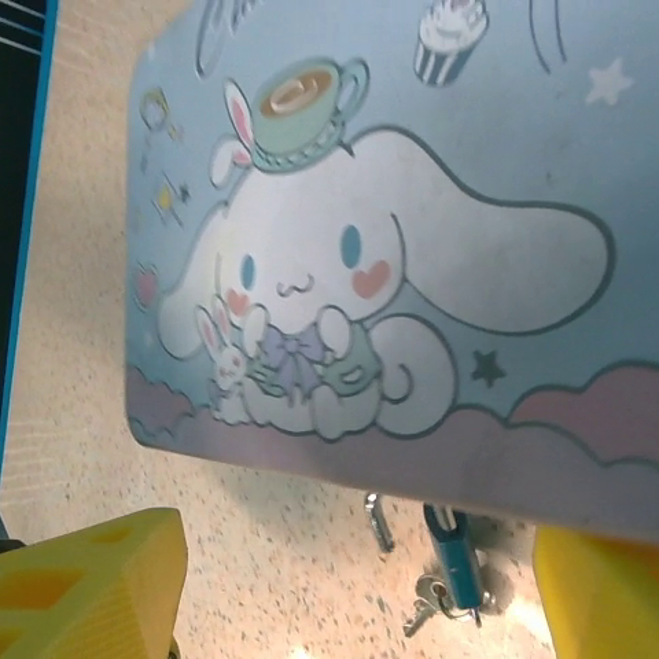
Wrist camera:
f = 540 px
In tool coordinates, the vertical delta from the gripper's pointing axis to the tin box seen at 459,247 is 0.047 m up.
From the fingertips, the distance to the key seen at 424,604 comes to 0.104 m.
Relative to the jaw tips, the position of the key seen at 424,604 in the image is lower.
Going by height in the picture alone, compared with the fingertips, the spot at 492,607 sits lower.
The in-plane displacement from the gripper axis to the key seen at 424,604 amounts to 0.023 m to the right and 0.087 m down.
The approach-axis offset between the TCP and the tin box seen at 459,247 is 0.014 m.
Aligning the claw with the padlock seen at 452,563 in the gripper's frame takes 0.026 m to the right and 0.049 m down.
